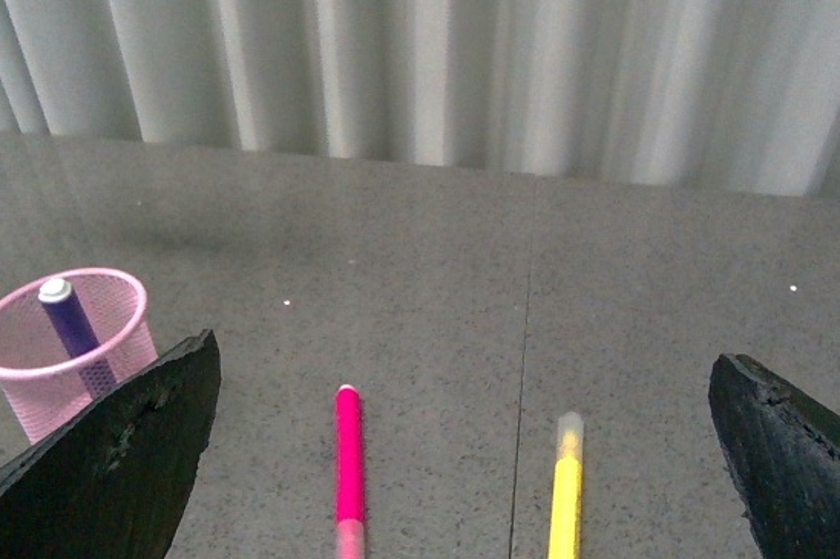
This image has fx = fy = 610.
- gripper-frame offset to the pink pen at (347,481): left 4.7 cm, down 21.9 cm and forward 14.4 cm
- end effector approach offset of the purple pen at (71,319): 17.2 cm
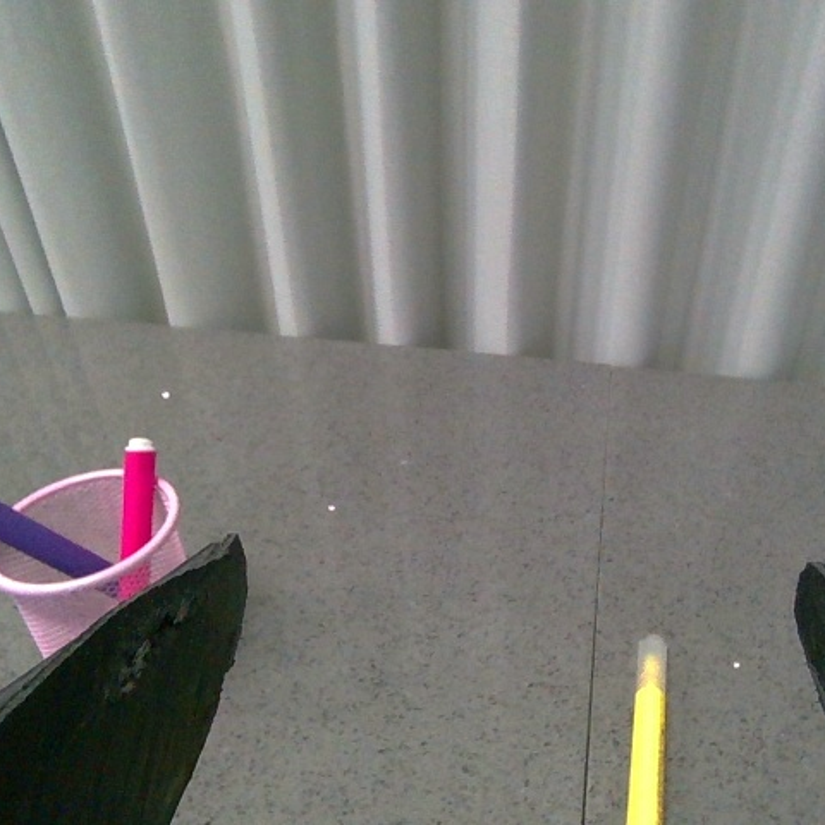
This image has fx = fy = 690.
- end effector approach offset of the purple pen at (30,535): 16.6 cm
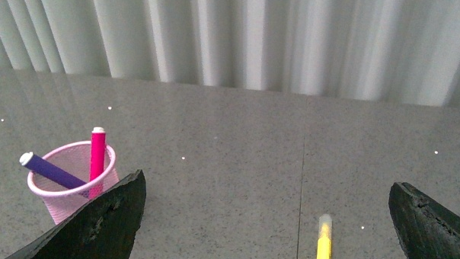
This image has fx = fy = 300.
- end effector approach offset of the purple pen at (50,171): 16.5 cm
